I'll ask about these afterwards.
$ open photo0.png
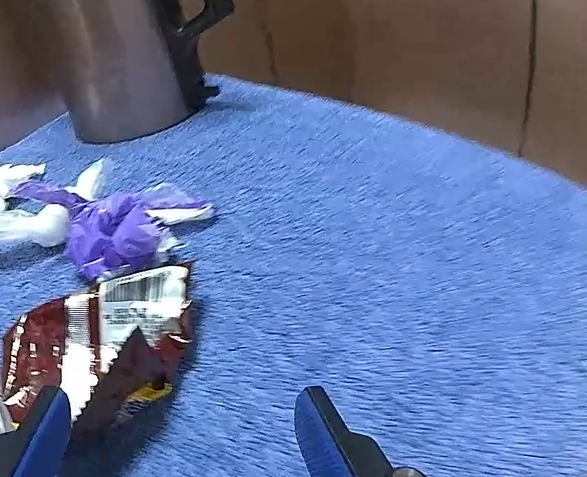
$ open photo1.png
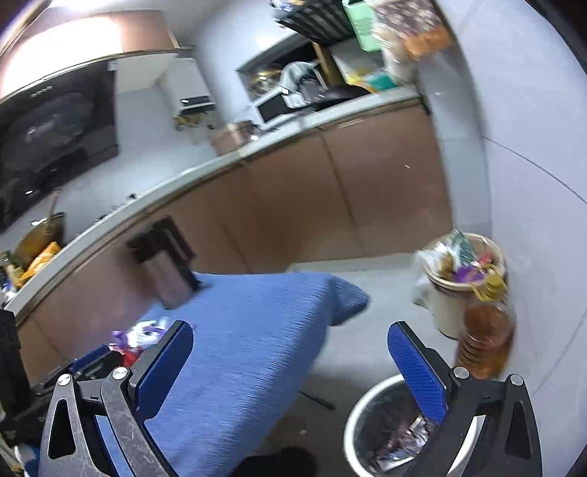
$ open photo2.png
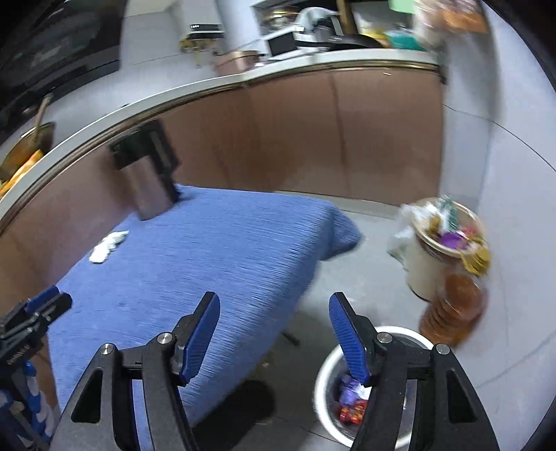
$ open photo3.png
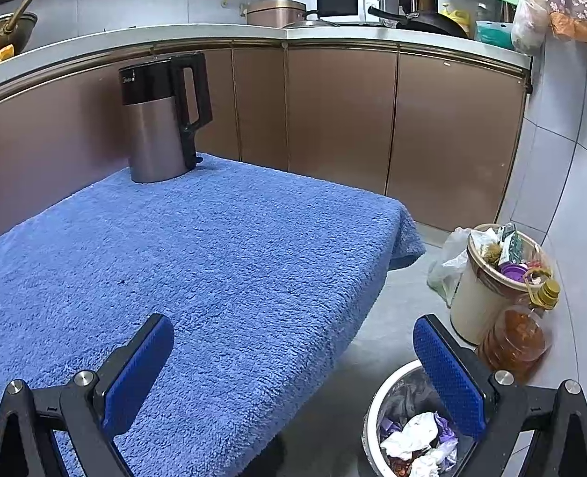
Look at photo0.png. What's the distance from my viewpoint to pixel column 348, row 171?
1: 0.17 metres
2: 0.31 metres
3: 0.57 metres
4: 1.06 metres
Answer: 2
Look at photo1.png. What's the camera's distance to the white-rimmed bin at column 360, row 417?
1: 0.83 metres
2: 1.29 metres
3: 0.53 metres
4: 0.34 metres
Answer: 4
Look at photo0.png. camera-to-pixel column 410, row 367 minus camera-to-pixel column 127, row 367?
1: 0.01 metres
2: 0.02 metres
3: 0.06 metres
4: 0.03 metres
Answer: 4
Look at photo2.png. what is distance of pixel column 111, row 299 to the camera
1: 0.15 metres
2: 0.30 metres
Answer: 2
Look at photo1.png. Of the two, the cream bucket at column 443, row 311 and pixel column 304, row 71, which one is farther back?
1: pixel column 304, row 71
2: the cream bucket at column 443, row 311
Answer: 1
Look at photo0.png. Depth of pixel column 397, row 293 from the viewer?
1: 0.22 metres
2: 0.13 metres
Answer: 1
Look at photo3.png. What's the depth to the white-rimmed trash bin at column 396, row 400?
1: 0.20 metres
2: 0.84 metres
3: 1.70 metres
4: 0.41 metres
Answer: 4
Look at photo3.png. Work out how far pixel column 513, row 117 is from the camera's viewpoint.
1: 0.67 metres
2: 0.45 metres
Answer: 1
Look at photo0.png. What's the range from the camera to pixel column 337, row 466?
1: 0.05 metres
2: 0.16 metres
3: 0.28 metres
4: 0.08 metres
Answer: 4
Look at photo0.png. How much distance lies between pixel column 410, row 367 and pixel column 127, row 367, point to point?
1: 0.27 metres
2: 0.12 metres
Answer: 2
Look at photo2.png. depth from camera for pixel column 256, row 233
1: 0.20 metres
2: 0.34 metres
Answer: 2
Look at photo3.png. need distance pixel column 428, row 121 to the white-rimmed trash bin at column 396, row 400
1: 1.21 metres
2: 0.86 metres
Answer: 2
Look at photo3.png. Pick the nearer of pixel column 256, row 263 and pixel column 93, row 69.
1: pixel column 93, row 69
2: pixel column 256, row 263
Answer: 2
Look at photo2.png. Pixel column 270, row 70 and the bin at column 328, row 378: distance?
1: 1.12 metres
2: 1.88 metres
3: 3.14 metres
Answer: 1
